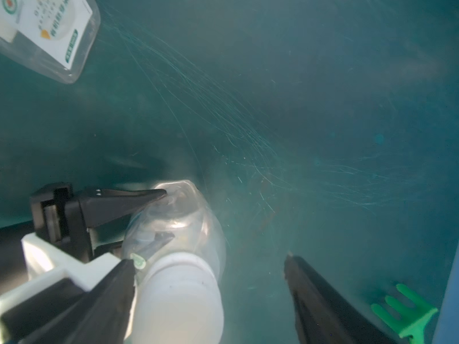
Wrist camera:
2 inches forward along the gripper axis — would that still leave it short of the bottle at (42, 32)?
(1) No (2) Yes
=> (2)
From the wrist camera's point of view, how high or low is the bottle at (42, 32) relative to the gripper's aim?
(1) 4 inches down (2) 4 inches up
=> (2)
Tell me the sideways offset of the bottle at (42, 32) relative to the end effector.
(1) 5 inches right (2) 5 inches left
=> (2)
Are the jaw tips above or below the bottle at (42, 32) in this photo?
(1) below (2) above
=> (1)
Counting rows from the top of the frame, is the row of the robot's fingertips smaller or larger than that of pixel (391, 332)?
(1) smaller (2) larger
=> (1)
